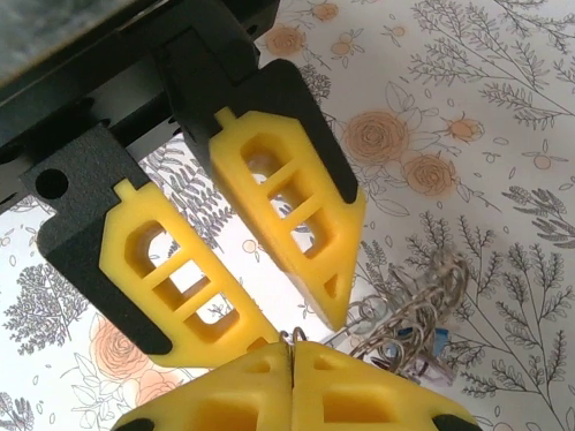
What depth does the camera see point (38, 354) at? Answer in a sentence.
From the viewpoint of this photo, point (38, 354) is 268 mm away.
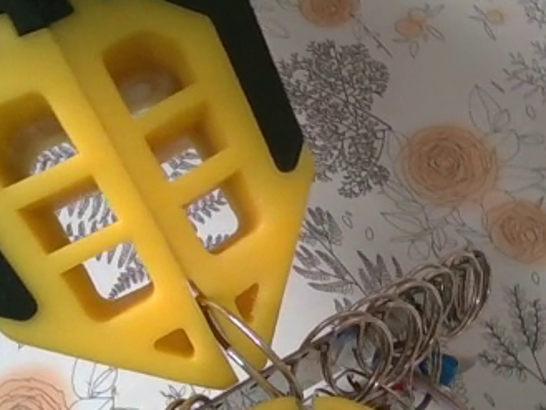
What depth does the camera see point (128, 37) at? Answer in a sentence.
From the viewpoint of this photo, point (128, 37) is 89 mm away.
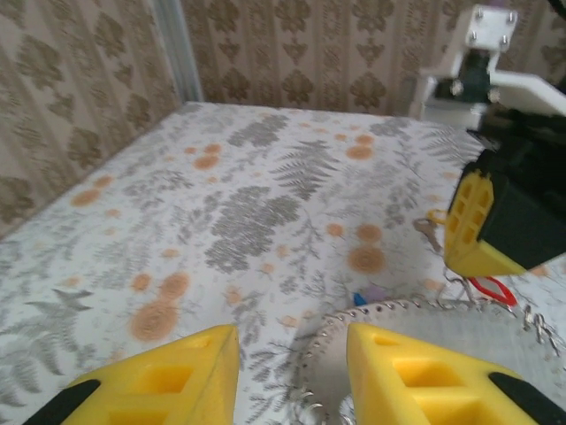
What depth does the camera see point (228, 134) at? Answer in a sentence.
From the viewpoint of this photo, point (228, 134) is 615 mm away.
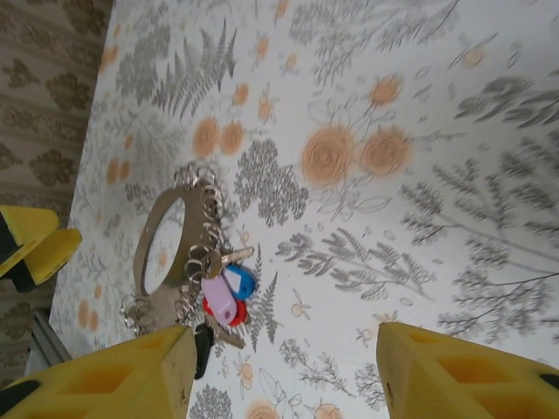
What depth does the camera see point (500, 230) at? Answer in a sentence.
From the viewpoint of this photo, point (500, 230) is 157 mm away.
